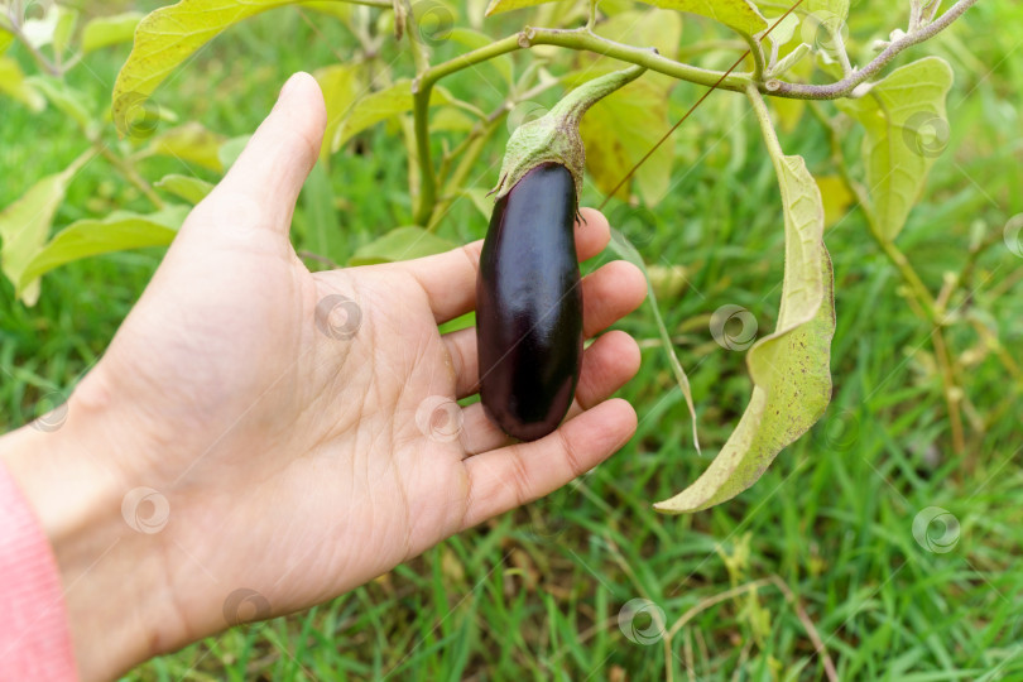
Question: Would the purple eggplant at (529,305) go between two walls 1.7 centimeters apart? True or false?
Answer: False.

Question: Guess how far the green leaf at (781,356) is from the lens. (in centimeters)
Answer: 33.4 centimeters.

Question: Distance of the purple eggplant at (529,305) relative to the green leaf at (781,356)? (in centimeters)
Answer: 7.9 centimeters.

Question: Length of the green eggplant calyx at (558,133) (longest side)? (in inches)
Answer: 2.2 inches.

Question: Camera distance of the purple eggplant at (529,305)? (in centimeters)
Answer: 38.0 centimeters.

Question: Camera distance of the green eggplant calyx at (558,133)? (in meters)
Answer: 0.386 meters.

